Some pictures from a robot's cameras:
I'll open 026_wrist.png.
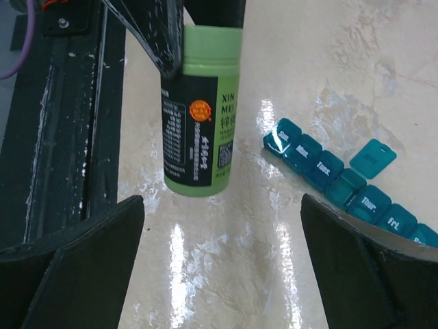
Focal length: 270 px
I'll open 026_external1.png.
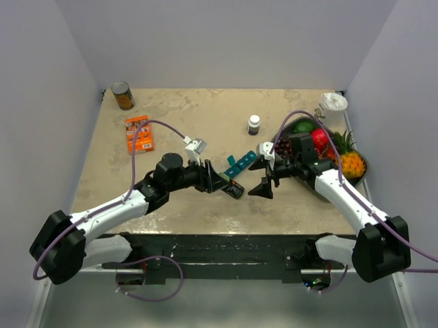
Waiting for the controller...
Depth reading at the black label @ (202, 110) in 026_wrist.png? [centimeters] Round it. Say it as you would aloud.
Sixteen centimetres
